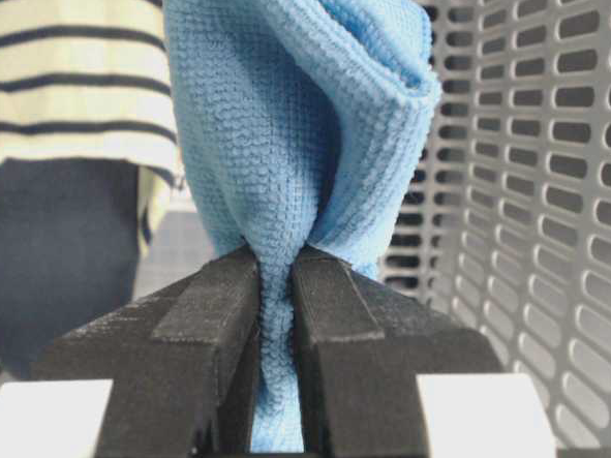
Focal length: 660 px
Which of the point at column 464, row 218 and the point at column 561, row 212 is at the front, depth-wise?
Pretty sure it's the point at column 561, row 212.
Depth estimate for the point at column 476, row 172, please. Roughly is fine.
Approximately 403mm.
What's the z-distance of the point at column 436, row 138 from the camera? Roughly is fine.
It's 423mm away.
